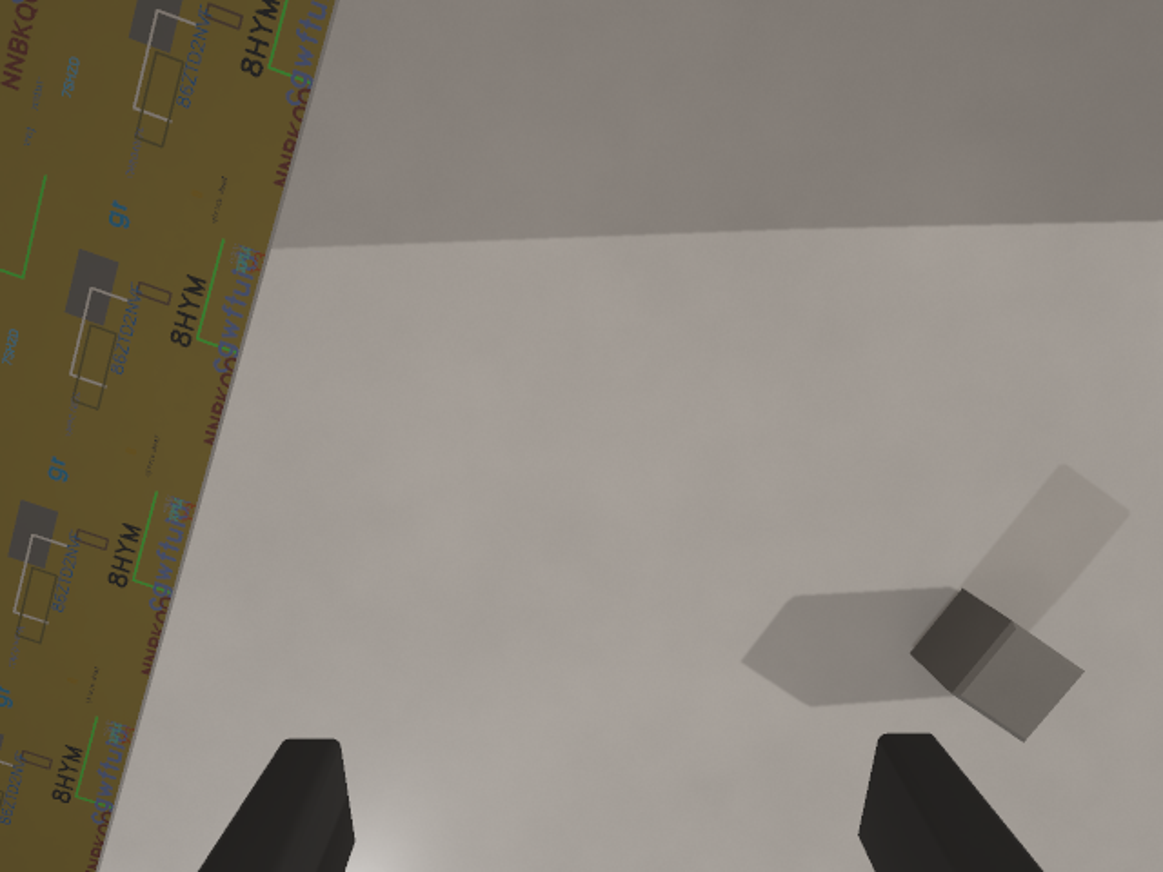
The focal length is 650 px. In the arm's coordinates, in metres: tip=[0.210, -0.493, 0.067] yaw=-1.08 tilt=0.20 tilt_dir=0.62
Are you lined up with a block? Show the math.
Block: at (994, 665)
Where the gripper would land: (596, 555)
Error right in the image ~ 0.096 m
Error up in the image ~ -0.020 m
Image right, in the arm's axes = (cos(yaw), sin(yaw)) = (cos(-1.08), sin(-1.08)) = (0.471, -0.882)
Image up, in the arm's axes = (-sin(yaw), cos(yaw)) = (0.882, 0.471)
Move = error right * image right + error up * image up = 0.096 * (0.471, -0.882) + (-0.020) * (0.882, 0.471) = (0.028, -0.094) m
New position = tip + move = (0.210, -0.493) + (0.028, -0.094) = (0.238, -0.587) m
Length of the move = sqrt(0.028**2 + (-0.094)**2) = 0.098 m
Lined up (within 0.02 m)? 0.098 >= 0.02, so no
